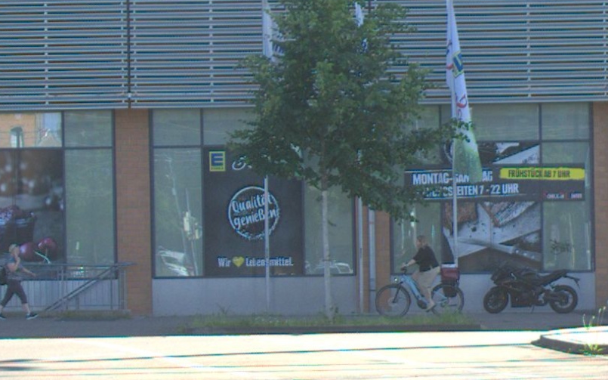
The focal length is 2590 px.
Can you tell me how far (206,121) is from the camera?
5832 centimetres

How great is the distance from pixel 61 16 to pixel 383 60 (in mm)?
11157

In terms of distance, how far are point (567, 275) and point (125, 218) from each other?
1011 cm

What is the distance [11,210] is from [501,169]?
36.8ft

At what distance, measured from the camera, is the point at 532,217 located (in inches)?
2286

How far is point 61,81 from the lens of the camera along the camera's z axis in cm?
5776

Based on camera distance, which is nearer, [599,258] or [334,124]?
[334,124]

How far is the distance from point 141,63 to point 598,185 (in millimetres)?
10570

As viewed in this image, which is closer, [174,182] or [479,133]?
[479,133]

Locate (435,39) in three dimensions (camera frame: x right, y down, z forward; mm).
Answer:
(2922, -3315, 57541)

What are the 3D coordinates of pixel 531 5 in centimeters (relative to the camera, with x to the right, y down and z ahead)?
(506, -407, 5759)

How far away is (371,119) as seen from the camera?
50.0 m

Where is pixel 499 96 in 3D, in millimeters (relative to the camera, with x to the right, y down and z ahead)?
(4353, -2062, 57504)

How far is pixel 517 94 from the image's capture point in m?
57.5

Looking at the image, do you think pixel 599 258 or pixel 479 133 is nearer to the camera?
pixel 479 133

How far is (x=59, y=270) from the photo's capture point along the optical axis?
191 feet

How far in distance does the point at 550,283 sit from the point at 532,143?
3.91 m

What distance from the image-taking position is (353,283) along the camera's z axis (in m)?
57.9

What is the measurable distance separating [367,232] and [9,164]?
323 inches

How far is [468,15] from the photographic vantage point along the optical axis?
57.5 meters

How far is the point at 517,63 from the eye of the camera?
57.5 meters
